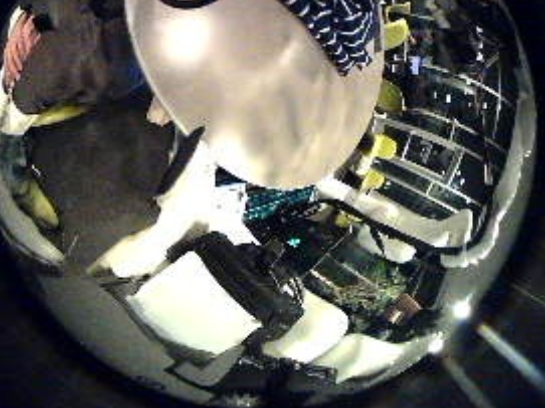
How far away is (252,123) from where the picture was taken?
0.184m

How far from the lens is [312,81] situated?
204 millimetres

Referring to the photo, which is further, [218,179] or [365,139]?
[365,139]

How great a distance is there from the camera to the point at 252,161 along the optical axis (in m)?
0.228

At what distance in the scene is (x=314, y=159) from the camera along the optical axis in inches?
14.16

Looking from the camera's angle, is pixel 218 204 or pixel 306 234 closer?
pixel 218 204

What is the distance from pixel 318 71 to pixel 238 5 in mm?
189

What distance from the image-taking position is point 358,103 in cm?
38.5

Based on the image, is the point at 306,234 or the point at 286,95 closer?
the point at 286,95

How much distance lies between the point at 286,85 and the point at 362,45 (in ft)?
0.695

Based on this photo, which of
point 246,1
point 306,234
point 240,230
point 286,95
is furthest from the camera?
point 306,234

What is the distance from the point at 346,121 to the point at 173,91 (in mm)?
450

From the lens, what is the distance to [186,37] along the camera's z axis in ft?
0.214

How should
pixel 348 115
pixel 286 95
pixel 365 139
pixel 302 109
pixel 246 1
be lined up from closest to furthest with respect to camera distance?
1. pixel 246 1
2. pixel 286 95
3. pixel 302 109
4. pixel 348 115
5. pixel 365 139

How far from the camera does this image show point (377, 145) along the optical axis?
8.406ft

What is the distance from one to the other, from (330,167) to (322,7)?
1.389 feet

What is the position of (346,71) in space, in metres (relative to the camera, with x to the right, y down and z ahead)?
(0.177, -0.264, 0.225)

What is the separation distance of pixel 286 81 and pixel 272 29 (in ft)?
0.263

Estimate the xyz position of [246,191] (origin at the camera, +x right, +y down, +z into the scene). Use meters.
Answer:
(-0.060, -0.026, 0.356)

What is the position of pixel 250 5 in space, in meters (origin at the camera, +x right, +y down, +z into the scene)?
(-0.021, -0.210, 0.066)

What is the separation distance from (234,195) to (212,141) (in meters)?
0.171

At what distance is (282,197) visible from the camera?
1.608 ft

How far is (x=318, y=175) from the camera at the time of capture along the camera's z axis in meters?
0.428
